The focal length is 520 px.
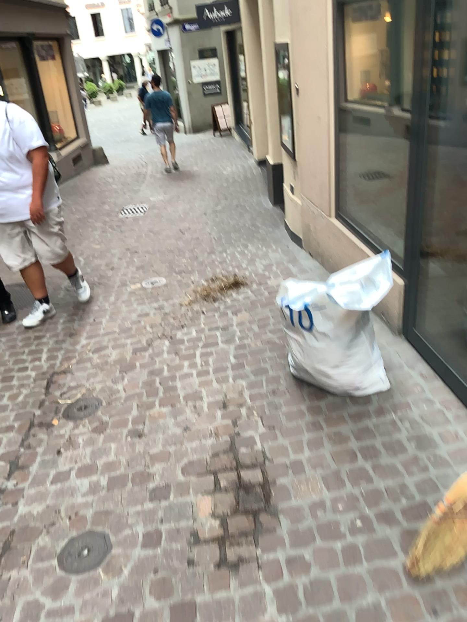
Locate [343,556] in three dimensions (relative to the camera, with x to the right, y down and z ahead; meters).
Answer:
(0.37, 0.84, 1.72)

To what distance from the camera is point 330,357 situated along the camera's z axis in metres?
2.27

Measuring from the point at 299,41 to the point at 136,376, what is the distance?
243 centimetres

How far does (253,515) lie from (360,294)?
37.5 inches

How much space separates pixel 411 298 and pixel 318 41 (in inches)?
67.7

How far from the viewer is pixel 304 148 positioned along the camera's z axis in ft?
12.3

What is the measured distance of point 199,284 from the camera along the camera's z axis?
4.27 meters

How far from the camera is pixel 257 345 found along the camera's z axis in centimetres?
314

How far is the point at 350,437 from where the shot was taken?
7.36 feet

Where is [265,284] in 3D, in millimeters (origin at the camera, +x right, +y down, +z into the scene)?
(257, -157, 4070)

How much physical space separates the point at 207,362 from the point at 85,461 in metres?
0.94

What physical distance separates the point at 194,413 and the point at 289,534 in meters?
0.90

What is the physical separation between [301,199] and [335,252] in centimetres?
56

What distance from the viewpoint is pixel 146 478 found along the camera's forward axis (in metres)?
2.19

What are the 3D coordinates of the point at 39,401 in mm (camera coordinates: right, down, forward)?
(-1090, 545, 2920)

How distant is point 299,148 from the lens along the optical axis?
381 centimetres

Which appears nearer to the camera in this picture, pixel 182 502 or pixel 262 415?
pixel 182 502

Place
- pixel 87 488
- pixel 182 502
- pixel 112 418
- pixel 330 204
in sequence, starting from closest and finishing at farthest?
pixel 182 502
pixel 87 488
pixel 112 418
pixel 330 204

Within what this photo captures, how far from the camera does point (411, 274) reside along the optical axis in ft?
10.9

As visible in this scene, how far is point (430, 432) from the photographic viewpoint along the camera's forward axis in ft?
7.17

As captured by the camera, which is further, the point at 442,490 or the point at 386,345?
the point at 386,345

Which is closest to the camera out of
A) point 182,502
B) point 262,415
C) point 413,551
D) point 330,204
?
point 413,551

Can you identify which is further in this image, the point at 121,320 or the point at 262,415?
the point at 121,320
